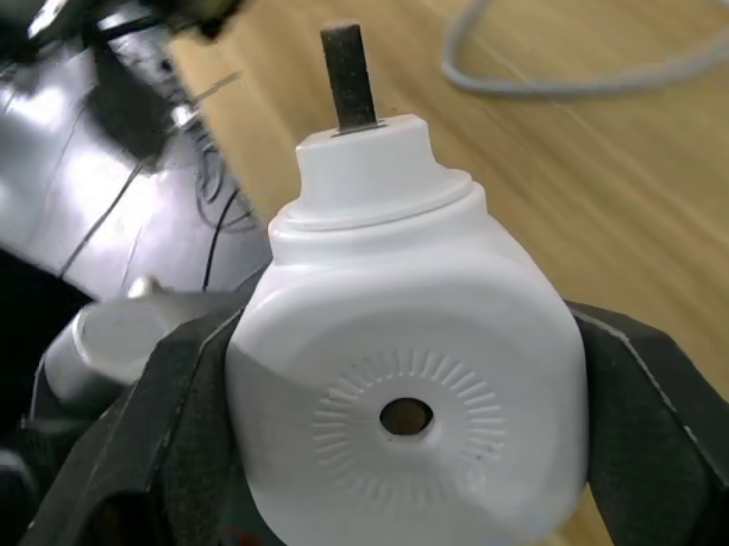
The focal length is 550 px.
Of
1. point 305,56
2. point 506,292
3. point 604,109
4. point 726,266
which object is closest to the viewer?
point 506,292

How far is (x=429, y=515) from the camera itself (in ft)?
0.290

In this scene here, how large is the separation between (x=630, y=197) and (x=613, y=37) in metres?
0.108

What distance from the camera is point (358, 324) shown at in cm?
7.7

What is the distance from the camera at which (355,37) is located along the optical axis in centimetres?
8.6

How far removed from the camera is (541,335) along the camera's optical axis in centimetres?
7.8

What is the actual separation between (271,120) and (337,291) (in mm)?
365

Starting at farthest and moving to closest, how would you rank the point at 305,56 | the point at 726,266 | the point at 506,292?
the point at 305,56
the point at 726,266
the point at 506,292

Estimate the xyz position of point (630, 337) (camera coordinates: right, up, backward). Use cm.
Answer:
(3.7, -0.9, -7.7)

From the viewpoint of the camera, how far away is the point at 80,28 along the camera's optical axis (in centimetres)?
19.3

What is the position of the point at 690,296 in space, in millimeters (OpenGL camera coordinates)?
(145, -11, -246)

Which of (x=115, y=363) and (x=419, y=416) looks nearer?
(x=419, y=416)

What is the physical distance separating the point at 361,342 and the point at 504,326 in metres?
0.020

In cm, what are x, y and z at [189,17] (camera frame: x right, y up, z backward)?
(-6.2, 9.1, -19.1)

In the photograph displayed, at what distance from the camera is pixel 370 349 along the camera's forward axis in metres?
0.079

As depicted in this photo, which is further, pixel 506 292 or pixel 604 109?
pixel 604 109

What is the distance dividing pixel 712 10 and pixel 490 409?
0.316 m

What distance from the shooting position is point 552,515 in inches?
3.39

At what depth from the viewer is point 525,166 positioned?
1.003 ft

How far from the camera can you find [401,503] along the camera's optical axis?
88 mm

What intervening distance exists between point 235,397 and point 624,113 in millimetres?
284

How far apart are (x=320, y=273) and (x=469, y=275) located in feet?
0.069

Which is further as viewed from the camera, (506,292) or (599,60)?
(599,60)
